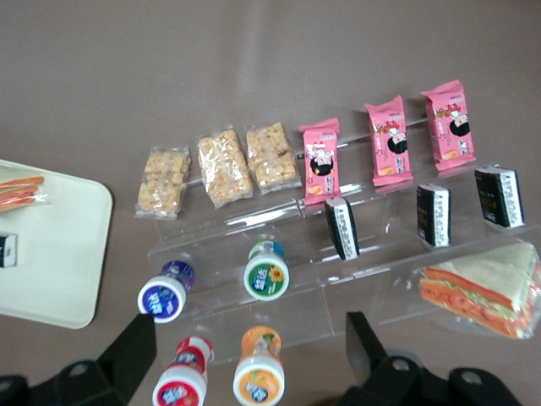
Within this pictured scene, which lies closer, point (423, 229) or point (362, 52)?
point (423, 229)

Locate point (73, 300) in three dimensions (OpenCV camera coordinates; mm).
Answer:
(-353, 171, 569)

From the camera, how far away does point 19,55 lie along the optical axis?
20.16 inches

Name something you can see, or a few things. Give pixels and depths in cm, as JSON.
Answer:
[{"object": "green gum", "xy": [266, 271], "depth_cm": 39.8}]

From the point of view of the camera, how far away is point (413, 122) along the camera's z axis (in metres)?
0.512

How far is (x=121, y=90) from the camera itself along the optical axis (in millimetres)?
521

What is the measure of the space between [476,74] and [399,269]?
342 mm

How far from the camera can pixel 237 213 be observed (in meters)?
0.550

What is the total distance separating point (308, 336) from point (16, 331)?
52.3 centimetres

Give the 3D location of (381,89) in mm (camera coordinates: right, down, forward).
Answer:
(173, -184, 523)

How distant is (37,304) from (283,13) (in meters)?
0.646

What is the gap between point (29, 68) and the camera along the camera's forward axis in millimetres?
515

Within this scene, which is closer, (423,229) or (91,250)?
(423,229)

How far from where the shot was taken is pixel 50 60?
0.513 meters

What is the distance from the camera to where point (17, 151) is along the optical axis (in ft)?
1.751

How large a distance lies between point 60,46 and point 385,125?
519 mm

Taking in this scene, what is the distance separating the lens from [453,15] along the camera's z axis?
0.507 metres
